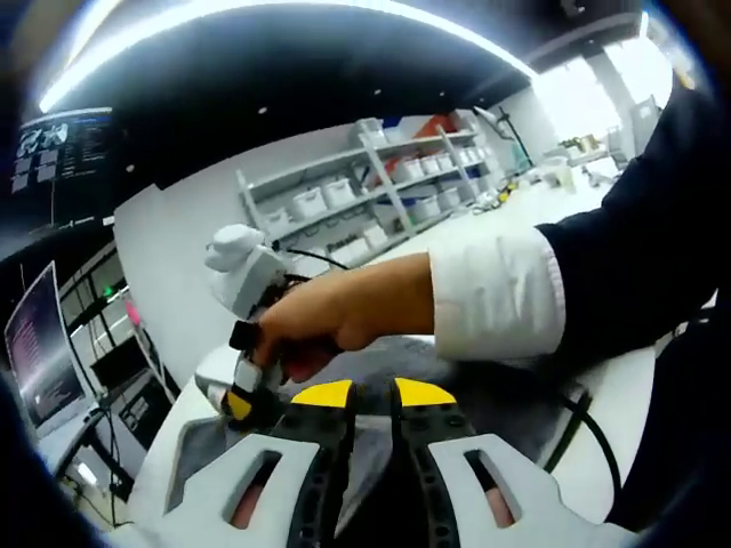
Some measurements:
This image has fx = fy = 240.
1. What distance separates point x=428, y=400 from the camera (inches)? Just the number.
3.4
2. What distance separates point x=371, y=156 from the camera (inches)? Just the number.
104.2
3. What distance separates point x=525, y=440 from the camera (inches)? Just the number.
4.1
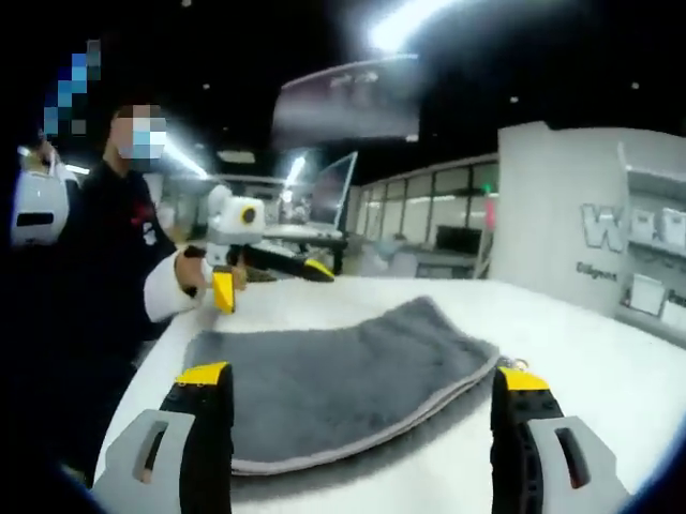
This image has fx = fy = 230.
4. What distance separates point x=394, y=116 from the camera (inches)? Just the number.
21.6
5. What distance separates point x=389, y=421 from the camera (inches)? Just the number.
5.1
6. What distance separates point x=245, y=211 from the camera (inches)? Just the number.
10.2
